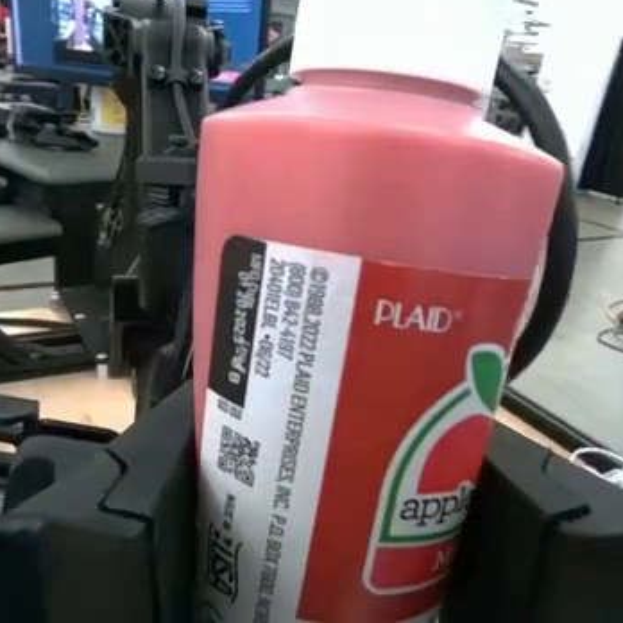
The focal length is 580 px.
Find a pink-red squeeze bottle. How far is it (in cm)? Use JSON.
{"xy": [378, 201], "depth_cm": 6.3}
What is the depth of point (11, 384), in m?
0.625
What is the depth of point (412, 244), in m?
0.064
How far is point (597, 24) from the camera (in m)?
5.247
